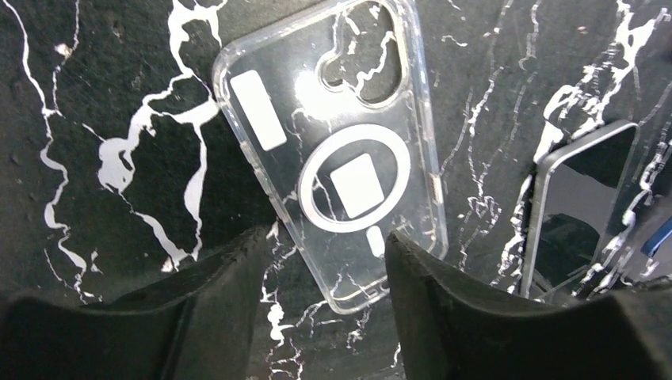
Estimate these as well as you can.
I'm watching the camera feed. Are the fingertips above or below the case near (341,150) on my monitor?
Below
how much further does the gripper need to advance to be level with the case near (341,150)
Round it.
0.03m
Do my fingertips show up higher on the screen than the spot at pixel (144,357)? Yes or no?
Yes
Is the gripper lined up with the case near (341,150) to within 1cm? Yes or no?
No
